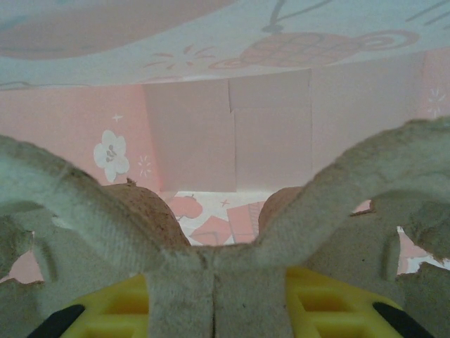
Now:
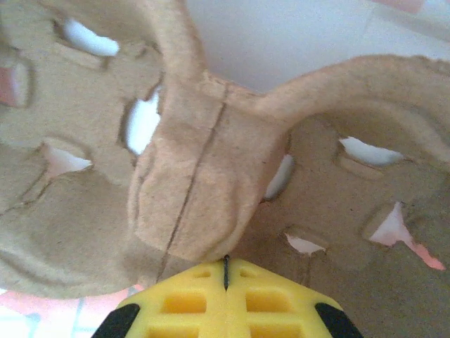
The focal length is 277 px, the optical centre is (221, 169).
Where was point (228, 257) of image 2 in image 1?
on the gripper
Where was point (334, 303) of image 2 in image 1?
on the gripper
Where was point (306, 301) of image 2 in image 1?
on the gripper
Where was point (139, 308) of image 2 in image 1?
on the gripper
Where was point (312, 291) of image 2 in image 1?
on the gripper
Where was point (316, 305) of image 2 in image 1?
on the gripper
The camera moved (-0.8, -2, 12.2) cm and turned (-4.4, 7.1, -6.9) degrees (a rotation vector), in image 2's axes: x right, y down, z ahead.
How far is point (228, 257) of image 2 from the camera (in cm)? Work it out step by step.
Match in image 1: it moves with the camera, so can't triangulate
Depth ≈ 8.9 cm
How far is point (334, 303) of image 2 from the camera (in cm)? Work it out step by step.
Match in image 1: it moves with the camera, so can't triangulate
Depth ≈ 6.3 cm
